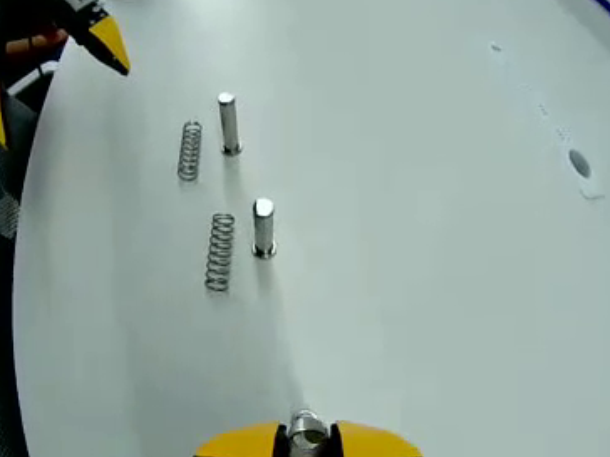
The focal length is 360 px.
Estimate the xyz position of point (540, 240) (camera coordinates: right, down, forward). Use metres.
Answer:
(0.214, 0.007, 0.271)

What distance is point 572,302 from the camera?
24.7cm

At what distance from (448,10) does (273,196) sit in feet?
1.483

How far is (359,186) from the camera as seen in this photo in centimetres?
27.2

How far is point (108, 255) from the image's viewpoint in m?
0.228

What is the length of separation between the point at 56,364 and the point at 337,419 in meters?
0.196

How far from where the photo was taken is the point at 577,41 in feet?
1.779

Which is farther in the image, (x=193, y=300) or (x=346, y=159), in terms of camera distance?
(x=346, y=159)

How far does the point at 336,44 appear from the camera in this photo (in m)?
0.360

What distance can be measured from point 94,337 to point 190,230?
103 mm

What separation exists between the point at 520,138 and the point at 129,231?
1.277 feet

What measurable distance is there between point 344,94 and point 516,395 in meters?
0.301

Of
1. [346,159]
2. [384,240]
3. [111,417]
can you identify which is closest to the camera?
[111,417]

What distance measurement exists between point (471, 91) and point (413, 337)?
291 millimetres

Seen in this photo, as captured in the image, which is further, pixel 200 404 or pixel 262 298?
pixel 262 298

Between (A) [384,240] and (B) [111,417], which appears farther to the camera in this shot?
(A) [384,240]

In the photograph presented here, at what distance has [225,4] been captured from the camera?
15.46 inches

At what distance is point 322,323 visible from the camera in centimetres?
22.2

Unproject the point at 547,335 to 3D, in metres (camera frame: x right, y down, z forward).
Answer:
(0.199, 0.084, 0.231)

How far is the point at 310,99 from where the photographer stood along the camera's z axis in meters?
0.312

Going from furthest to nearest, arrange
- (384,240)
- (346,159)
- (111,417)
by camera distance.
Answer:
(346,159), (384,240), (111,417)

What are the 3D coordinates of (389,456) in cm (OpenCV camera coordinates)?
(2.1, 5.7, 7.4)

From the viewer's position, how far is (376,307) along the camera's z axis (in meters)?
0.230
